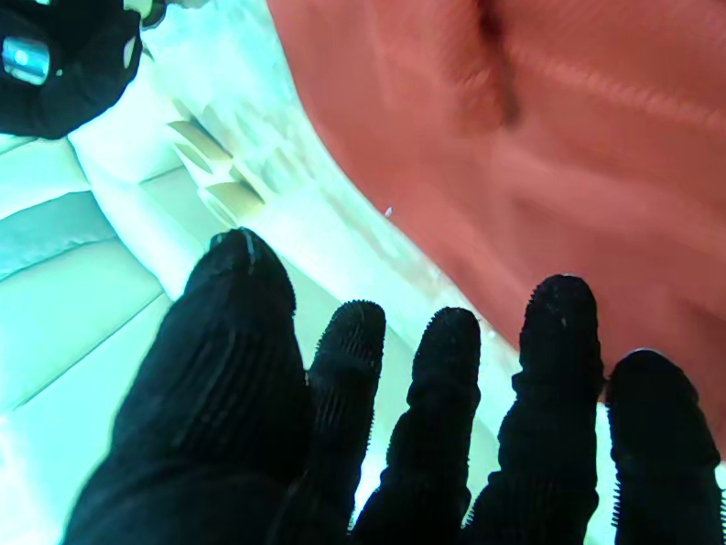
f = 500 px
Estimate the real-world distance between the spot at x=230, y=350 and the spot at x=412, y=449. 7.4 centimetres
Estimate the real-world distance between the spot at x=304, y=253 and the spot at x=52, y=507. 35.8 centimetres
Estimate the real-world distance between the spot at x=687, y=431 and the spot at x=63, y=270. 70.2 centimetres
Can you tell how far the spot at x=63, y=270 is from the camera? 63.8 centimetres
